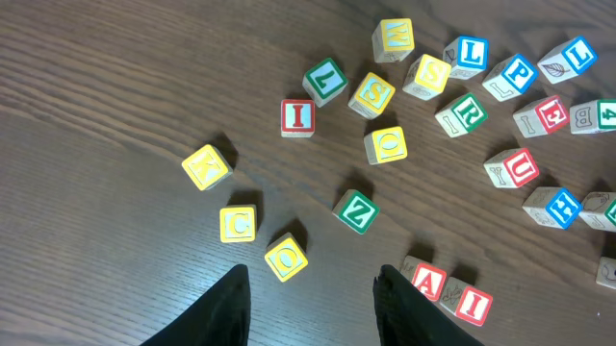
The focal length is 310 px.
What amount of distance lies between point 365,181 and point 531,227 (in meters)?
0.19

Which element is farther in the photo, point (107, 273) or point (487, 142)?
point (487, 142)

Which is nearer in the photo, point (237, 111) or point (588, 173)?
point (237, 111)

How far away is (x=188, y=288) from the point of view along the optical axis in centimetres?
29.6

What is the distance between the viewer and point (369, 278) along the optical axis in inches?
12.34

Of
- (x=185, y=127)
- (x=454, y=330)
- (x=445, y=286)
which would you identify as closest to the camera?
(x=454, y=330)

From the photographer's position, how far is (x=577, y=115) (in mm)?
330

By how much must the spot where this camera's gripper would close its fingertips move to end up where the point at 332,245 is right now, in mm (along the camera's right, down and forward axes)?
(23, 38, 215)

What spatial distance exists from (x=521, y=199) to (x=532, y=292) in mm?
100

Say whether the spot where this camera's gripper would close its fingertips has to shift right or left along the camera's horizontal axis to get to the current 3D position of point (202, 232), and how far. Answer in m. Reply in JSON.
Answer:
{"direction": "left", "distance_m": 0.102}

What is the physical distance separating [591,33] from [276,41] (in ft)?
1.14

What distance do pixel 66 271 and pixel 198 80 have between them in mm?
216

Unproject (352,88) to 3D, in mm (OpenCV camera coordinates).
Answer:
(43, -86, 318)

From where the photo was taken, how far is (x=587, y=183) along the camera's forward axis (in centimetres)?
34.0

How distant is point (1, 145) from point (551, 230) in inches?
21.71

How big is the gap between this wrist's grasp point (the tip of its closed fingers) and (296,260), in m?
0.19

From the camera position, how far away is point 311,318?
1.006 ft

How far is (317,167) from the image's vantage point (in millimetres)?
311

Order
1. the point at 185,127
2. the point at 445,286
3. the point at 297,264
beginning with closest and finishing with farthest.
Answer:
the point at 297,264 → the point at 185,127 → the point at 445,286

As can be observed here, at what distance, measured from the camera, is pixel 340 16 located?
318 millimetres

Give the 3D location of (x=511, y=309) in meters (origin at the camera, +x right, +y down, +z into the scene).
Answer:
(0.213, 0.145, 0.327)

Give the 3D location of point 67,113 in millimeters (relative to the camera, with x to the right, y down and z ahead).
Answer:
(-227, -56, 290)

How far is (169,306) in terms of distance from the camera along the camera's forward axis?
11.57 inches

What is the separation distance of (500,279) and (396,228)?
0.419 ft

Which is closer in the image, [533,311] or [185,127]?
[185,127]

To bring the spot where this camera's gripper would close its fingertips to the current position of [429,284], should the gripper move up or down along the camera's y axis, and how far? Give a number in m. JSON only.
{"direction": "down", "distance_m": 0.070}

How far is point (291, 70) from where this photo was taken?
0.31m
